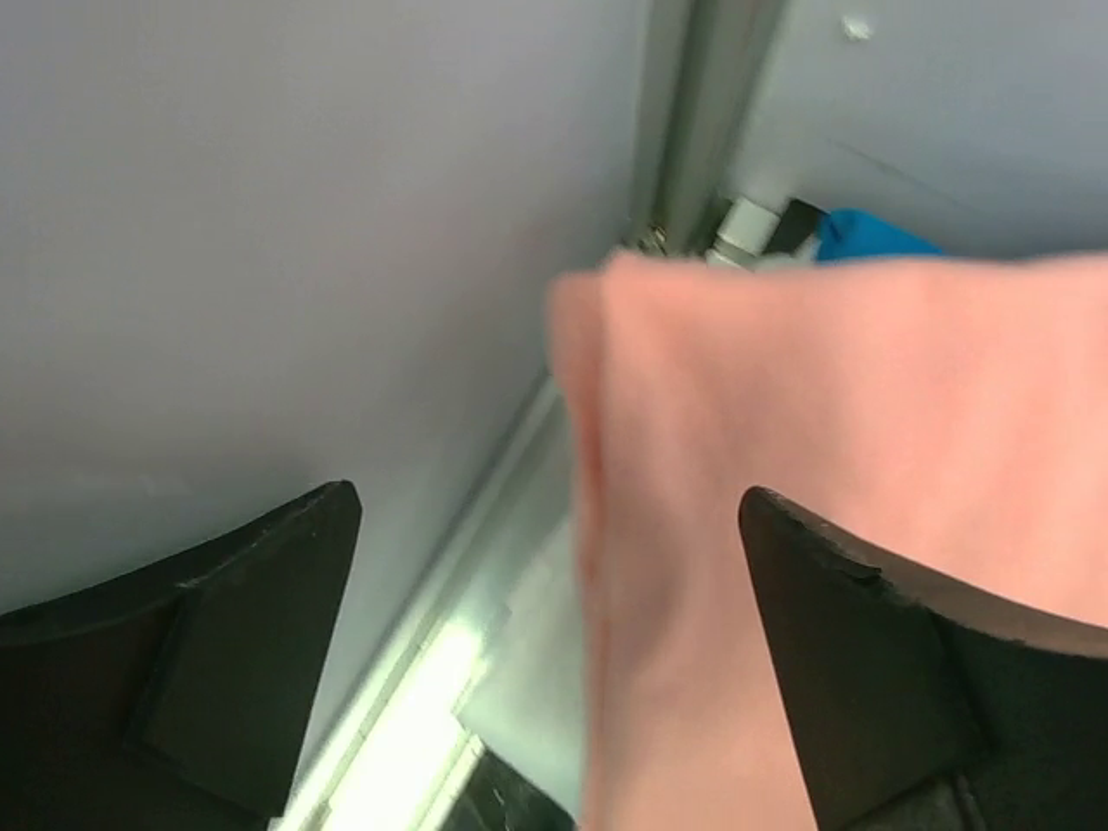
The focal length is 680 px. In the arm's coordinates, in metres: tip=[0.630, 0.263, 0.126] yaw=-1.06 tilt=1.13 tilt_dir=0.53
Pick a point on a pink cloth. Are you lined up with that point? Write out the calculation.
Pink cloth: at (921, 402)
Spot straight below the gripper: (559, 541)
Error right in the picture ≈ 0.093 m
Error up in the picture ≈ 0.029 m
Picture right, in the arm's axes = (cos(yaw), sin(yaw)) = (cos(-1.06), sin(-1.06)) = (0.489, -0.872)
Picture up, in the arm's axes = (-sin(yaw), cos(yaw)) = (0.872, 0.489)
Move = error right × picture right + error up × picture up = 0.093 × (0.489, -0.872) + 0.029 × (0.872, 0.489) = (0.071, -0.067) m
Goal = tip + move = (0.630, 0.263) + (0.071, -0.067) = (0.701, 0.196) m
Length of the move = √(0.071² + (-0.067)²) = 0.098 m
Lined up (within 0.02 m)? 0.098 ≥ 0.02, so no
